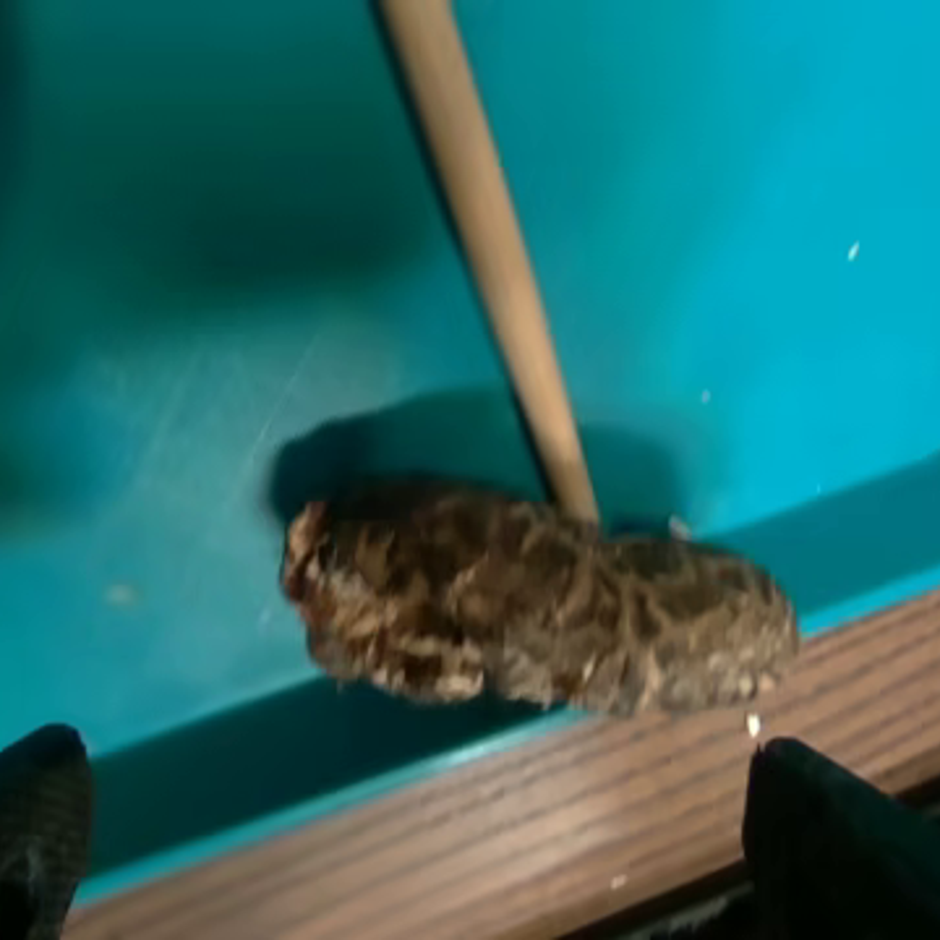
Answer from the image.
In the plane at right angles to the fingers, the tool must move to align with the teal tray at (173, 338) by 3.0 centimeters left and 4.1 centimeters up.
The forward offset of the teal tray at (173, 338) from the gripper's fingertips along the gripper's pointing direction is 3.2 centimeters.
